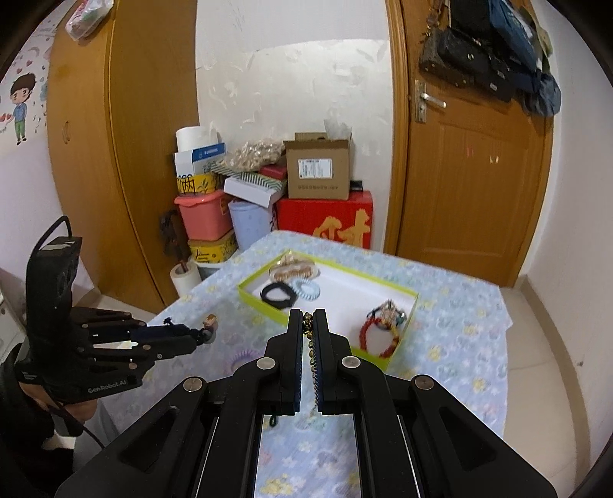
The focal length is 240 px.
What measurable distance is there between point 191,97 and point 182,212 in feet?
1.96

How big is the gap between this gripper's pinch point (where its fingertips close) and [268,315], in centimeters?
26.0

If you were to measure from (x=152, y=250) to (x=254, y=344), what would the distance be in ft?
2.55

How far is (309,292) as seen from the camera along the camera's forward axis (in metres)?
0.42

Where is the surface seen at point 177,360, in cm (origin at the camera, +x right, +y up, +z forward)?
(-19.6, -15.8, 29.8)

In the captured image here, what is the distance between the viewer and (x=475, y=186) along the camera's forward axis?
32.95 inches

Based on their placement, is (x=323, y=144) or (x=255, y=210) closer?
(x=323, y=144)

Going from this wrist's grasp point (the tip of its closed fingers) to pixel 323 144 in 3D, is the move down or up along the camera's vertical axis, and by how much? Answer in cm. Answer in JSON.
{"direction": "up", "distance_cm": 44.9}

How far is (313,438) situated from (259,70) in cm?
123.0

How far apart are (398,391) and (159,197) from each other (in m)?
1.05

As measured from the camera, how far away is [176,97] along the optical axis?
78.1cm

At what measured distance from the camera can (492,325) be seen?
31.0 centimetres

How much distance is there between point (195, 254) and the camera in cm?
99.2

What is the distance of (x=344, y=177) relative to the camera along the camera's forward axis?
865 mm

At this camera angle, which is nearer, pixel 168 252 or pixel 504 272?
pixel 168 252

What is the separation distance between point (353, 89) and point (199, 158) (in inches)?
28.17

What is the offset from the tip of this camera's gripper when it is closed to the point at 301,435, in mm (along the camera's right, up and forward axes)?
(-5, -166, 83)

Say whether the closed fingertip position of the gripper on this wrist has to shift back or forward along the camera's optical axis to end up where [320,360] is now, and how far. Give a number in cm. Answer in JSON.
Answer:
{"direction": "back", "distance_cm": 4.7}

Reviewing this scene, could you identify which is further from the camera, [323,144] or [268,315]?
[323,144]

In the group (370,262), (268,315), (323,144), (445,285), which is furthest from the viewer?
(323,144)

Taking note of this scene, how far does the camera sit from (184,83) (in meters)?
0.80

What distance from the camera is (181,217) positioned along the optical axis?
37.76 inches

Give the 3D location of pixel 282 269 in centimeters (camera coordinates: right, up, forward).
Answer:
(-4.1, -2.3, 43.6)

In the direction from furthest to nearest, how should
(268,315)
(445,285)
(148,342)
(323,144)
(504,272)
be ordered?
(504,272)
(323,144)
(445,285)
(268,315)
(148,342)

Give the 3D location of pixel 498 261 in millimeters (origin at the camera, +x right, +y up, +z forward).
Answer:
(1086, -26, 994)

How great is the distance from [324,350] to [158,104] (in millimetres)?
1112

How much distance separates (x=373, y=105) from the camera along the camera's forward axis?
81.3 centimetres
